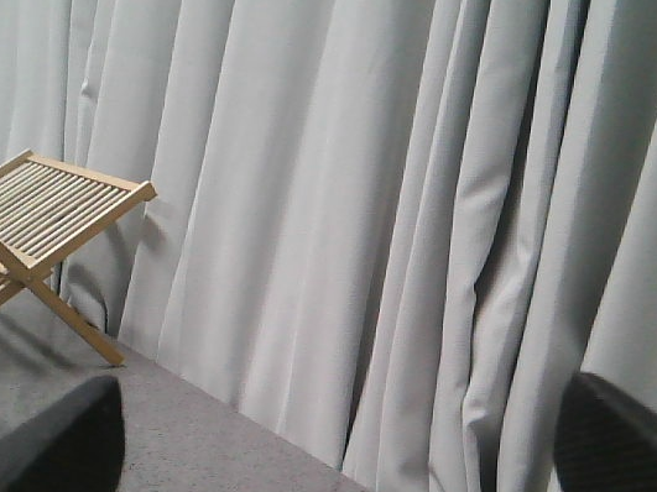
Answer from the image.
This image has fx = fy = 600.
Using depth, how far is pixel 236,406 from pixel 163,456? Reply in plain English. My estimate is 17.5 centimetres.
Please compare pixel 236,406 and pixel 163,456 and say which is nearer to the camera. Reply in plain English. Going with pixel 163,456.
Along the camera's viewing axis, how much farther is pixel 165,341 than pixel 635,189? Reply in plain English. 39.6 centimetres.
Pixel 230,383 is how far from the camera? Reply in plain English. Maybe 83.6 centimetres.
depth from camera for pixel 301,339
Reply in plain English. Its depth is about 74.2 centimetres.
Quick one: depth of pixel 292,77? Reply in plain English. Depth: 79.6 centimetres.
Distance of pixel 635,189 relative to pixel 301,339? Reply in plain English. Best guess: 40.6 centimetres.
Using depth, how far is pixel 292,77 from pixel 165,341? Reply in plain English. That's roughly 43.4 centimetres.
